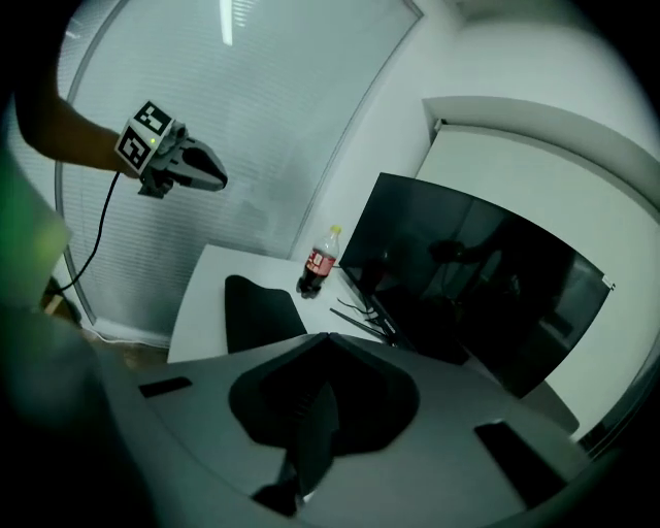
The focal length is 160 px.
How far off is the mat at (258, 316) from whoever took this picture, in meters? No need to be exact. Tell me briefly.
The camera is separated from the mat at (258, 316) by 0.36 m.
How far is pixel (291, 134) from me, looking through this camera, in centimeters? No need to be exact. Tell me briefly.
Pixel (291, 134) appears at a camera distance of 45 cm.
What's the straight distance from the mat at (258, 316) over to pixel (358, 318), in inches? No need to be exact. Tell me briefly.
Straight-line distance, the mat at (258, 316) to pixel (358, 318): 13 in.
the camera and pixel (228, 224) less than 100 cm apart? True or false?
true
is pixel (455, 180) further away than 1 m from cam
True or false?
false
